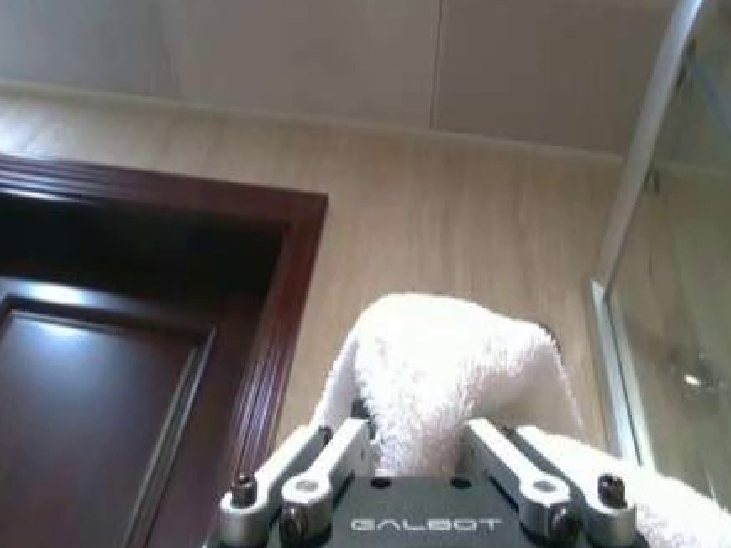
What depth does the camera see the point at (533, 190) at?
119.5 centimetres.
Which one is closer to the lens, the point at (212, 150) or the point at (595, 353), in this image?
The point at (595, 353).
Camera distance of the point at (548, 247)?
109.4 centimetres.
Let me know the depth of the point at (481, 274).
105.0 centimetres.
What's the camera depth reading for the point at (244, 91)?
132.0 centimetres.
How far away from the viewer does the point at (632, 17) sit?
106.9 centimetres.
